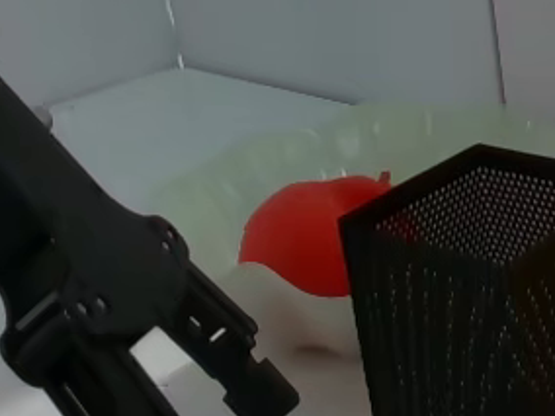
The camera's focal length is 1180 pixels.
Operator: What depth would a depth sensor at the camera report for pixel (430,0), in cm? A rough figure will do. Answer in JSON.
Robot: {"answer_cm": 75}
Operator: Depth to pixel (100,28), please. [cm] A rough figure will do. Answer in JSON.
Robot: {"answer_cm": 101}
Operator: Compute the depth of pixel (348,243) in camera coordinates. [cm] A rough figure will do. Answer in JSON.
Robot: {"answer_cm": 38}
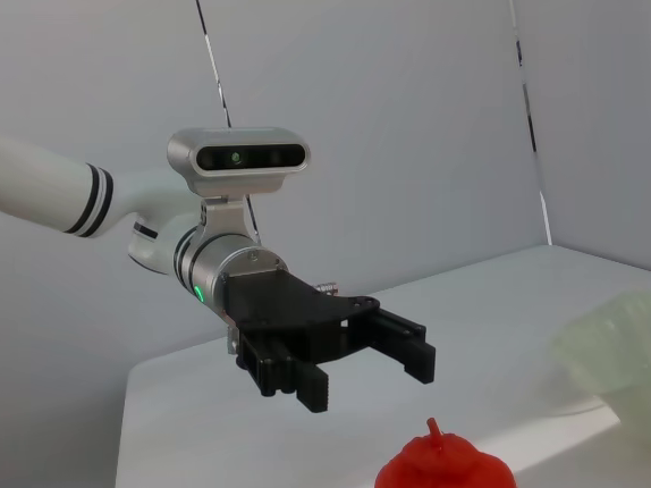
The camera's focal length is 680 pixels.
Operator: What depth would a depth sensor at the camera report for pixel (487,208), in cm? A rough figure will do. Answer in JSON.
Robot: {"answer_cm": 96}
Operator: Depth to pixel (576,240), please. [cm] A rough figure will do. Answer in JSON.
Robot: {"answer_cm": 91}
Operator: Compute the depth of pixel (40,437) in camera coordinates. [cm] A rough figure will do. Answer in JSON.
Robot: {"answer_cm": 90}
